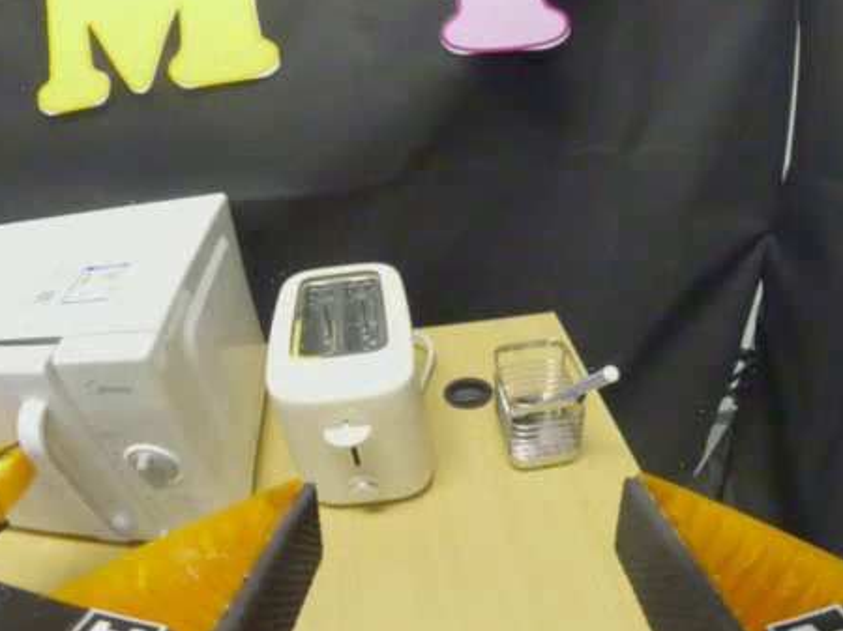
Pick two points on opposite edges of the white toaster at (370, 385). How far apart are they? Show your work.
Physical size ≈ 12.5 cm
Edges: (267, 389), (426, 383)
Size in the image = √((426 − 267)² + (389 − 383)²) = 159 px
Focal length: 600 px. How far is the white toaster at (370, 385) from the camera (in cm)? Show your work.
Distance from the camera = focal length × physical size ÷ size in the image = 600 × 12.5 ÷ 159 = 47.2 cm
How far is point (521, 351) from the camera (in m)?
0.587
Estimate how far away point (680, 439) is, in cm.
111.3
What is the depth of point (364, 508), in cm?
49.5
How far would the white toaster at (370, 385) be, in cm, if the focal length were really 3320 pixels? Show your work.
Distance from the camera = focal length × physical size ÷ size in the image = 3320 × 12.5 ÷ 159 = 261.0 cm
